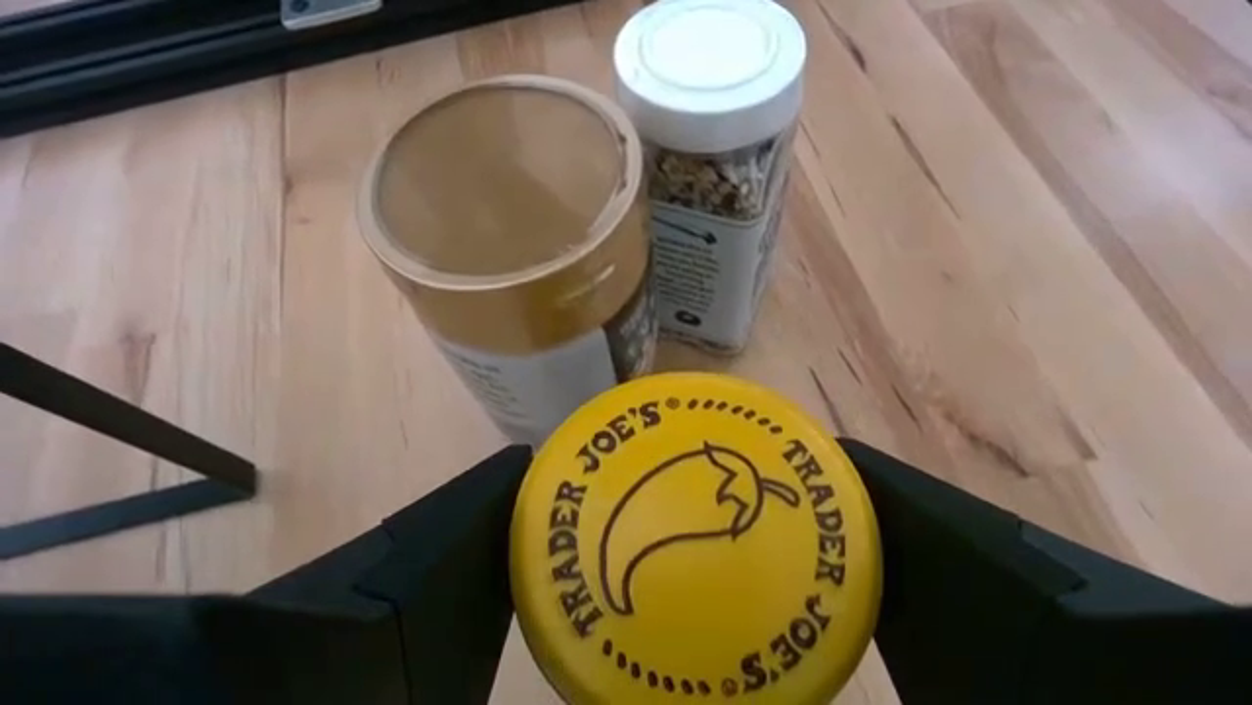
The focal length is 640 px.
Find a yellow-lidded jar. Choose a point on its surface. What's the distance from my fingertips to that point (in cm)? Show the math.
Where the fingertips would meet: at (689, 470), depth ≈ 11.0 cm
Yellow-lidded jar: at (697, 539), depth ≈ 7.7 cm
Ahead = object depth - fingertip depth = 7.7 - 11.0 = -3.3 cm
Right of the fingertips ≈ -0.2 cm
Down from the fingertips ≈ 0.3 cm
Straight-line distance = √(ahead² + right² + down²) = √((-3.3)² + (-0.2)² + 0.3²) = 3.3 cm
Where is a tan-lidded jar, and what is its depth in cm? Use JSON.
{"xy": [513, 196], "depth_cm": 12.8}
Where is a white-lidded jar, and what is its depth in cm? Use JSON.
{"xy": [709, 47], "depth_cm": 14.3}
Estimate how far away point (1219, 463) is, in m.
0.20
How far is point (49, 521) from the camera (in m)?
0.22
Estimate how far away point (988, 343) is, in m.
0.22
